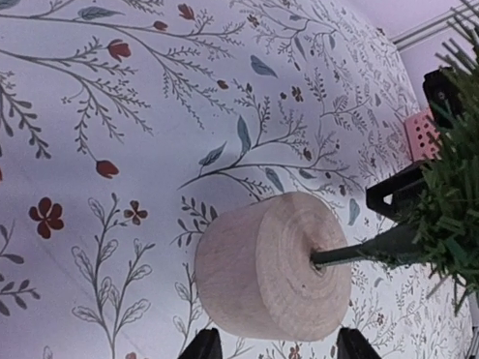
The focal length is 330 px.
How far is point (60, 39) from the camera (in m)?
0.141
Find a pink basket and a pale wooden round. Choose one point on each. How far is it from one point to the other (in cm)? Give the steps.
Pink basket: at (418, 127), depth ≈ 51.5 cm
Pale wooden round: at (260, 289), depth ≈ 14.0 cm
Offset in the image plane ≈ 27.5 cm
Depth offset = 51.5 - 14.0 = 37.5 cm
Total distance = sqrt(offset in the image plane^2 + depth offset^2) = sqrt(27.5^2 + 37.5^2) = 46.5 cm
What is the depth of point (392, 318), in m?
0.322
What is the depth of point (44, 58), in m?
0.133
